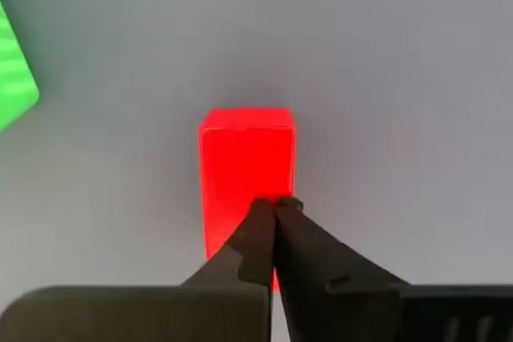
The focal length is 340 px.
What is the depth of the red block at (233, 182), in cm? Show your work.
True size ≈ 2.9 cm
Edges: (200, 184), (293, 180)
Size in the image = √((293 − 200)² + (184 − 180)²) = 93 px
Distance from the camera = focal length × true size ÷ size in the image = 340 × 2.9 ÷ 93 = 10.6 cm
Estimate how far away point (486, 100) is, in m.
0.126
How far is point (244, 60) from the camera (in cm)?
12.6
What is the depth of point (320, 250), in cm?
7.0
